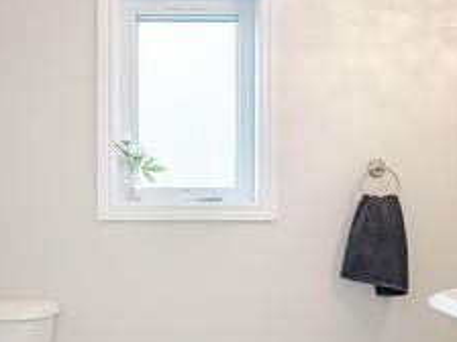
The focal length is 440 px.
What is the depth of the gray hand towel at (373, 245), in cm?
158.6
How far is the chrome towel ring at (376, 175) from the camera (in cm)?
167.7
